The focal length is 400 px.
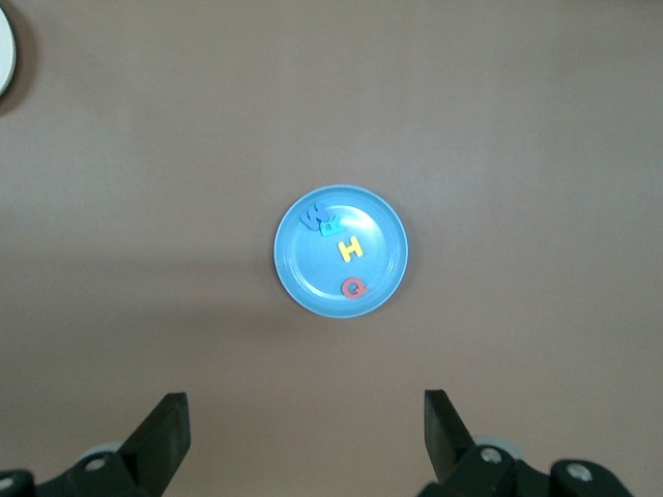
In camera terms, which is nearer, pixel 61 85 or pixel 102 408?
pixel 61 85

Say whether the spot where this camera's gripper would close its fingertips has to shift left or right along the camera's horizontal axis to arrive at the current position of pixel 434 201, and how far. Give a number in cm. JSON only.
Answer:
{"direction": "right", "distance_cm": 16.3}

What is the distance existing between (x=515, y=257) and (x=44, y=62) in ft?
2.536

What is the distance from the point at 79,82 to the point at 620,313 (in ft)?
2.962

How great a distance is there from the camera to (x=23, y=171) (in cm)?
61.2

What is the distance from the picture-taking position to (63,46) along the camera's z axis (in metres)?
0.595

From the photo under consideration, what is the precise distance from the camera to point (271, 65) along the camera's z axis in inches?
23.38

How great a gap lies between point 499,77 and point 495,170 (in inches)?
5.40

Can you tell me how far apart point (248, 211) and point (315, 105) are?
0.190 meters

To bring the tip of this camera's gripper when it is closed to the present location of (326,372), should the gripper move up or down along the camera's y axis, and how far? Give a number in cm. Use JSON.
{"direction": "down", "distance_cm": 13.3}

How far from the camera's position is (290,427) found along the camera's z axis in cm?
64.2

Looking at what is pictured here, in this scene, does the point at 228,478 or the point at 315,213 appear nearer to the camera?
the point at 315,213

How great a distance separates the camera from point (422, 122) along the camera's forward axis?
598mm

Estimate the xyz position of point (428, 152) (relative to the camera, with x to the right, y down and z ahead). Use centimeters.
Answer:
(14.2, -14.6, 60.2)

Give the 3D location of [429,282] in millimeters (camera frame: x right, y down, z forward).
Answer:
(147, 49, 619)

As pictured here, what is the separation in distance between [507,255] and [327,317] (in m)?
0.292

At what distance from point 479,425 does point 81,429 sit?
0.644 meters

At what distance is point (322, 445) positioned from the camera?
2.111ft

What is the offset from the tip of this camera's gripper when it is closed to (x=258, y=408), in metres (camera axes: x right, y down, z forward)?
(-0.110, 0.194, 0.476)

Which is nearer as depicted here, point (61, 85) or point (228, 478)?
point (61, 85)

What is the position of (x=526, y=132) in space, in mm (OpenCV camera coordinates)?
(289, -177, 598)

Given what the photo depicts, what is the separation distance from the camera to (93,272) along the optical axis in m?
0.624

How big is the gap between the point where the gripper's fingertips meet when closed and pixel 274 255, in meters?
0.439

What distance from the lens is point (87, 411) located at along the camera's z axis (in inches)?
25.34

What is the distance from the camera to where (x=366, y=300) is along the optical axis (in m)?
0.610
